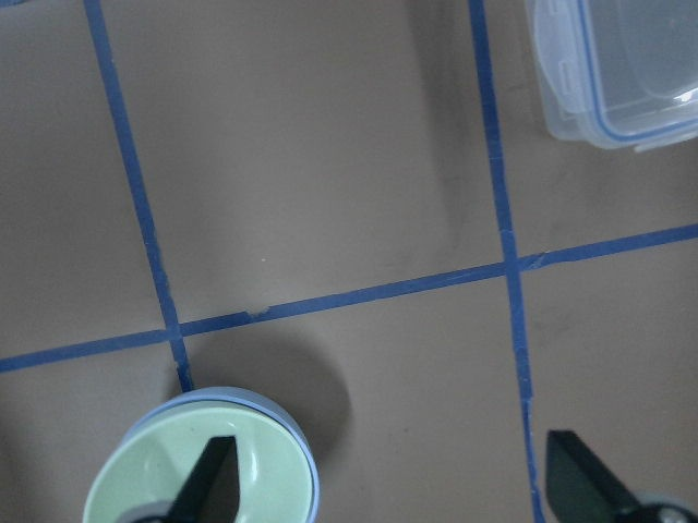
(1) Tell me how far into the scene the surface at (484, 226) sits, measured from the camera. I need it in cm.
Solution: 35.2 cm
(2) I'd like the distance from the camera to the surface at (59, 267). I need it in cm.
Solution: 35.2 cm
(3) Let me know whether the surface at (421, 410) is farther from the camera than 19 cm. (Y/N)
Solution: Y
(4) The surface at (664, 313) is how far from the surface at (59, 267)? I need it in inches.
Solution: 17.1 in
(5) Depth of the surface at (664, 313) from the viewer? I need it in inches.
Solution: 14.4 in
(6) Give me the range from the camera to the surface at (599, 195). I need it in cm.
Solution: 35.0 cm
